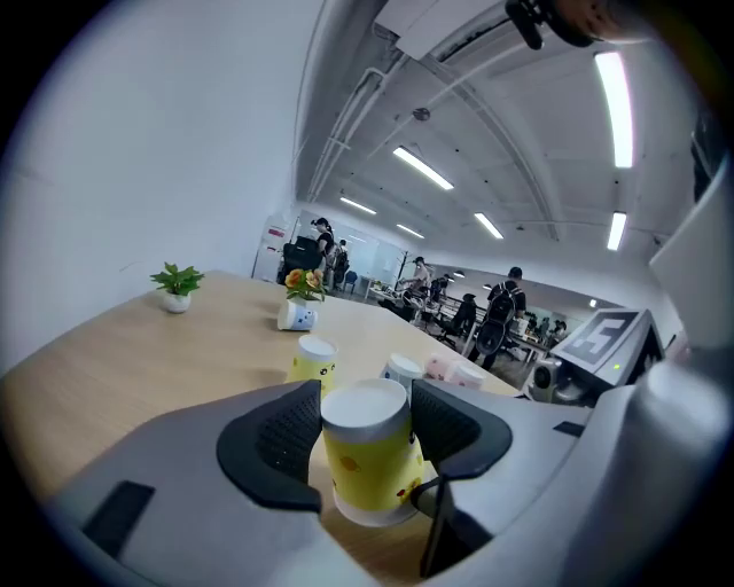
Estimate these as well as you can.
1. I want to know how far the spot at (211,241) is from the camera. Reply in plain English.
0.66 meters or so.
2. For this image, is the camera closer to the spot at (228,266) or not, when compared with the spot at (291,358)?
nope
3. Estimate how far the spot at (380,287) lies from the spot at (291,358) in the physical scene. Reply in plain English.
Roughly 2.09 meters.
